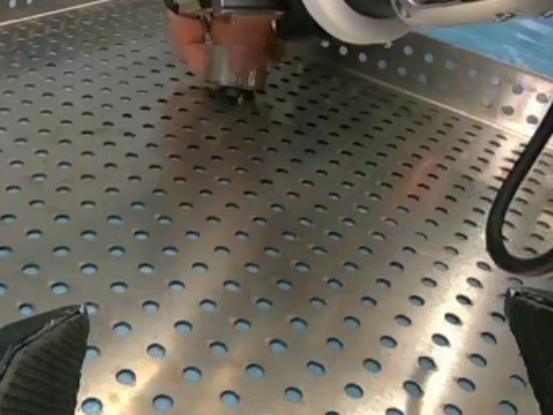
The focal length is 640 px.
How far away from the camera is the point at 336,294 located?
25.4cm

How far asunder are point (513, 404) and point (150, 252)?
0.482 feet

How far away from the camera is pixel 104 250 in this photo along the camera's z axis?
25.0cm

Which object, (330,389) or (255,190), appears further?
(255,190)

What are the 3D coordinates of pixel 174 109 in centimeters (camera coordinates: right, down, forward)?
(-5.9, -5.6, 36.6)

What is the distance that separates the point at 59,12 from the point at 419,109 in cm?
26.5

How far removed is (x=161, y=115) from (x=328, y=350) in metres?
0.185

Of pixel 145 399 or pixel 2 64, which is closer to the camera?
pixel 145 399

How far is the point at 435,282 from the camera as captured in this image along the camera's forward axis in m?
0.273

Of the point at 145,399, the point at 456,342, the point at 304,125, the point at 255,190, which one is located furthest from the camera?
the point at 304,125

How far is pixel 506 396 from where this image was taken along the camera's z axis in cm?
22.5

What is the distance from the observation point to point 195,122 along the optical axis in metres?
0.356

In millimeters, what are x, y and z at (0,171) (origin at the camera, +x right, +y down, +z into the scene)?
(-126, -17, 282)

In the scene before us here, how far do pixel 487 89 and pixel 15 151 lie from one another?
0.293 meters

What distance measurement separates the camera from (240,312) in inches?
9.24

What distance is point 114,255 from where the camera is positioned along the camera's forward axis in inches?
9.83

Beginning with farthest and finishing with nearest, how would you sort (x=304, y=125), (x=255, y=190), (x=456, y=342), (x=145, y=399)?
(x=304, y=125)
(x=255, y=190)
(x=456, y=342)
(x=145, y=399)

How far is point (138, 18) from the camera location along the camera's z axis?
475 millimetres

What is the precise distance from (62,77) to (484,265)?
0.256m

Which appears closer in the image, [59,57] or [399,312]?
[399,312]

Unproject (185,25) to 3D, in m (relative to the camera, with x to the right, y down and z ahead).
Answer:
(-0.054, -0.107, 0.375)

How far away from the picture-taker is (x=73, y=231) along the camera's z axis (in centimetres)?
25.7

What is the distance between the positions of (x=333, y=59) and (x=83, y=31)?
0.177 meters
